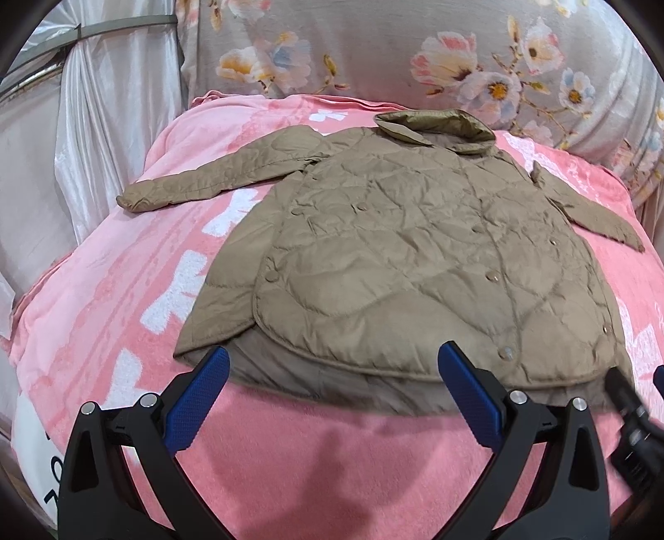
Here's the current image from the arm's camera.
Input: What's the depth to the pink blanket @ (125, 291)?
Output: 24.9cm.
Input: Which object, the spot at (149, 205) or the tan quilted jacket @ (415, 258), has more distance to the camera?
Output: The spot at (149, 205).
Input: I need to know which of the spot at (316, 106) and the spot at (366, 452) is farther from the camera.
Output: The spot at (316, 106).
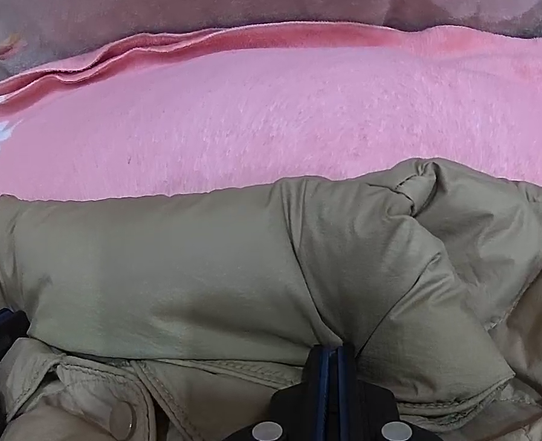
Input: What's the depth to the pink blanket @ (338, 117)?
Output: 17.9cm.
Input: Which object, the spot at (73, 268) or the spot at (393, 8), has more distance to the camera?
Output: The spot at (393, 8).
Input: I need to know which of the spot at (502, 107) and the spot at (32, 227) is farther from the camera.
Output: The spot at (502, 107).
